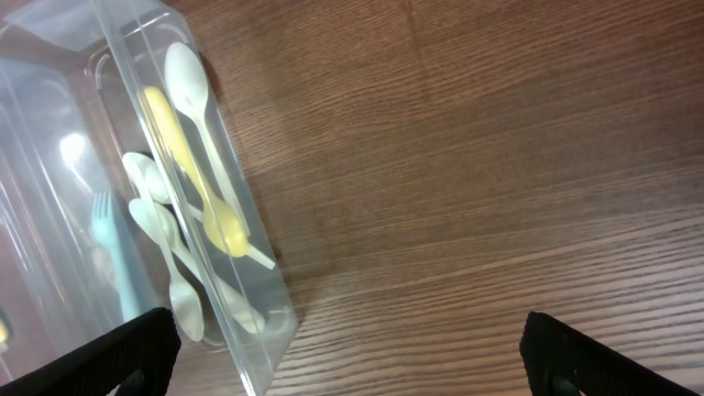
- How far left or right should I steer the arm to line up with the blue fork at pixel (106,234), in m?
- 0.234 metres left, approximately.
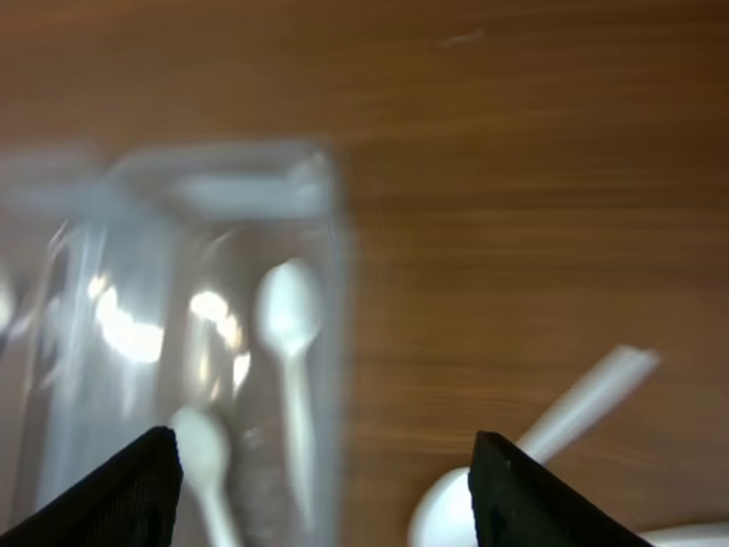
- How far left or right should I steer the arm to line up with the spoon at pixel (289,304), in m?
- 0.024 metres left, approximately.
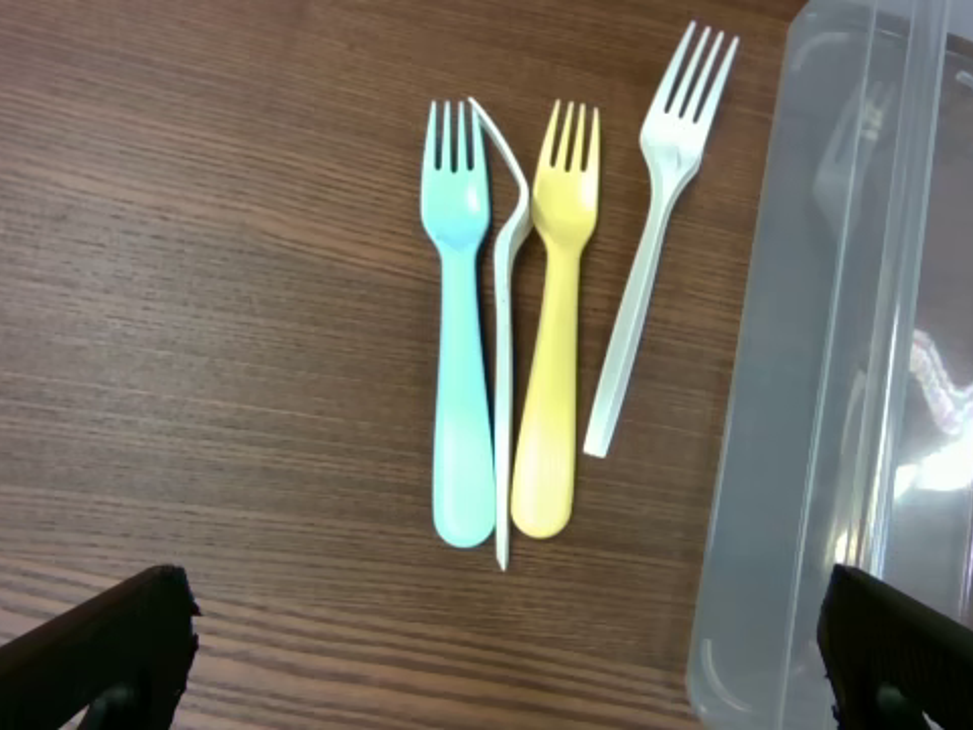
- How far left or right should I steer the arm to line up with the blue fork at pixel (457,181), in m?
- 0.019 metres left, approximately.
